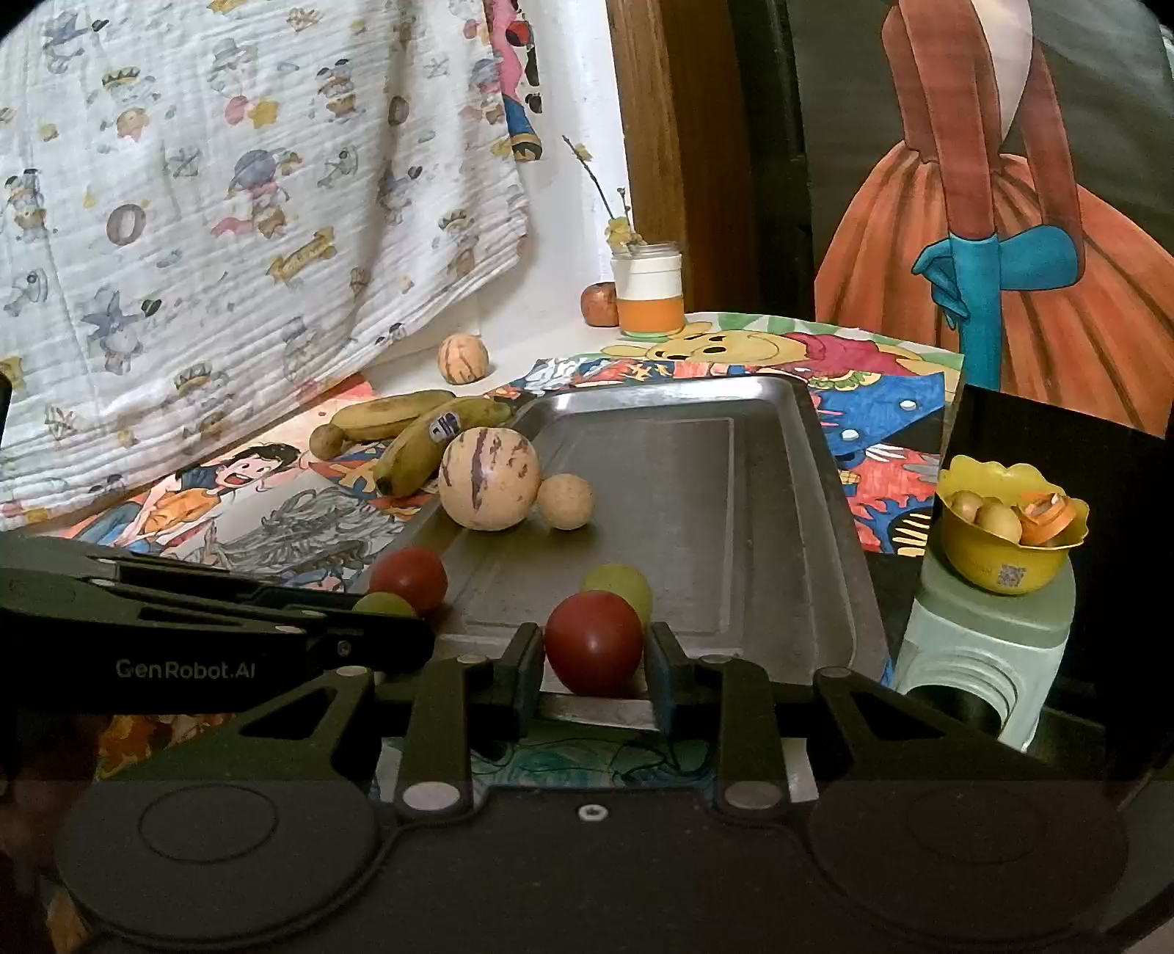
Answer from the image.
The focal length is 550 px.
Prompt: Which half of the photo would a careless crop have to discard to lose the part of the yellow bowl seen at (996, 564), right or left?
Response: Right

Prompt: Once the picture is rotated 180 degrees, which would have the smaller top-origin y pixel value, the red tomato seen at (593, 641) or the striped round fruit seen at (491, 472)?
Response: The red tomato

